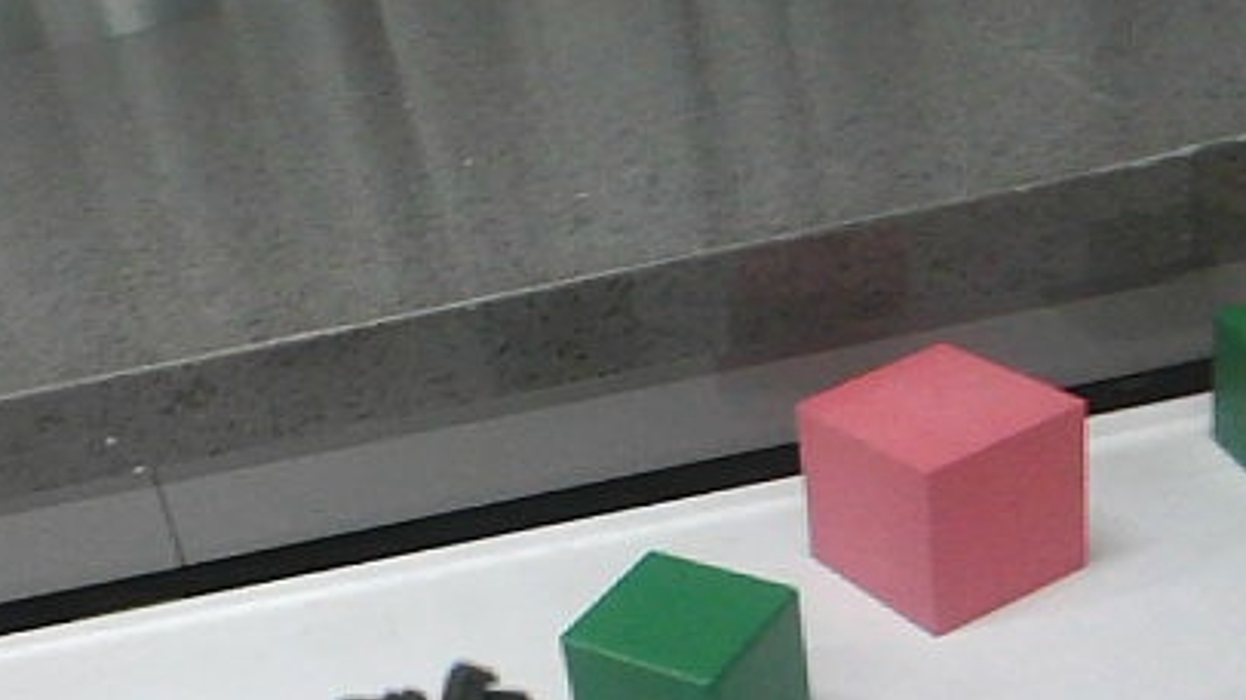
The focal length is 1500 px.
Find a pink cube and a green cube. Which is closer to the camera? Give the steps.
Pink cube: at (940, 458), depth ≈ 43.9 cm
Green cube: at (688, 664), depth ≈ 39.4 cm
Comparison: 39.4 < 43.9
Answer: green cube
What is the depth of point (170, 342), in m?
0.539
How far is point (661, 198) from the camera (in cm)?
56.8
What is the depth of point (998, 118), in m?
0.571
